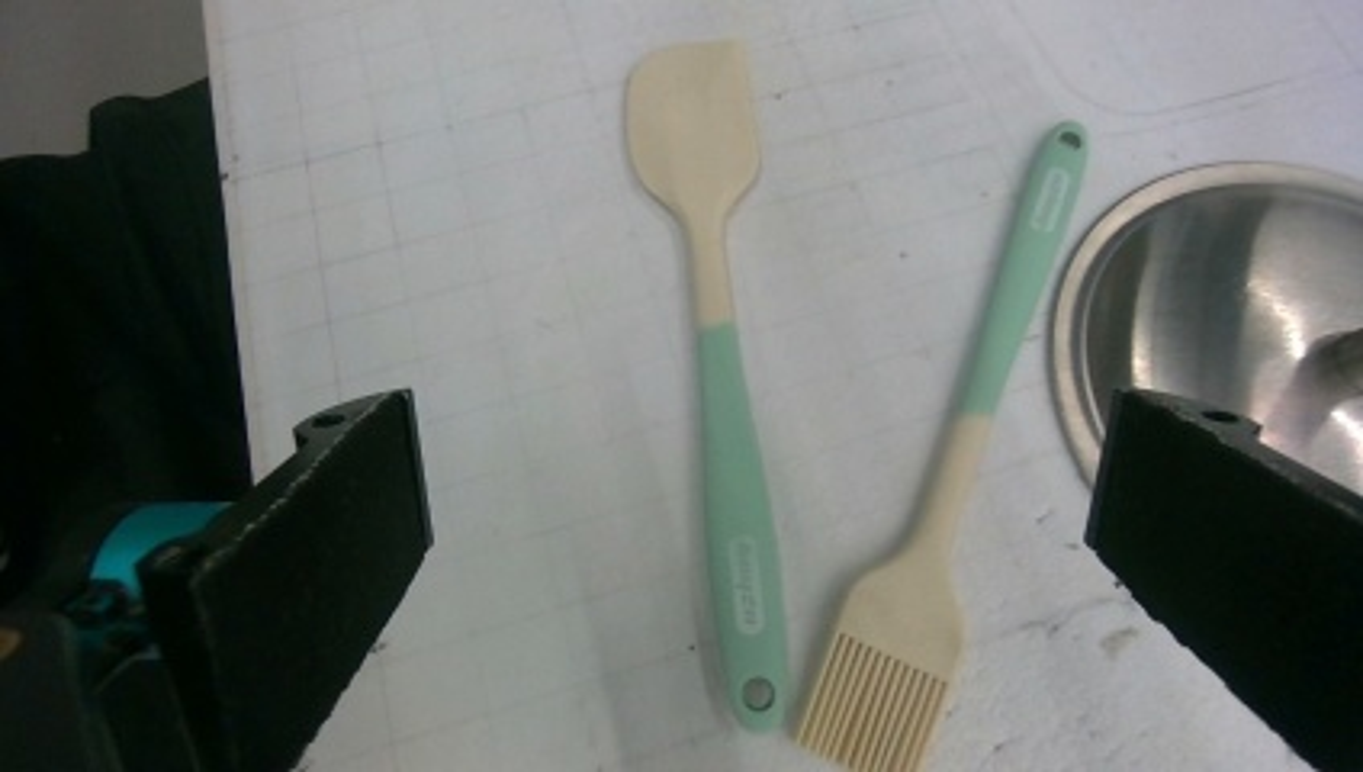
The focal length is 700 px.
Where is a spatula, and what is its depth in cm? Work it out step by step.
Pixel: (689, 104)
Edge pixels: (677, 46), (787, 706)
Size in the image = √((787 - 677)² + (706 - 46)²) = 669 px
Real size ≈ 20.8 cm
Depth = focal length · real size / size in the image = 700 · 20.8 / 669 = 21.8 cm
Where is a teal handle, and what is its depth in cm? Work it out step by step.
Pixel: (744, 603)
Edge pixels: (719, 327), (759, 727)
Size in the image = √((759 - 719)² + (727 - 327)²) = 402 px
Real size ≈ 10.7 cm
Depth = focal length · real size / size in the image = 700 · 10.7 / 402 = 18.6 cm
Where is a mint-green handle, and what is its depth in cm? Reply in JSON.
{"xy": [1062, 156], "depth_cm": 21.8}
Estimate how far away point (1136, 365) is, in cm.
19.8
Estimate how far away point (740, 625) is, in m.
0.179
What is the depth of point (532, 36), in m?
0.241
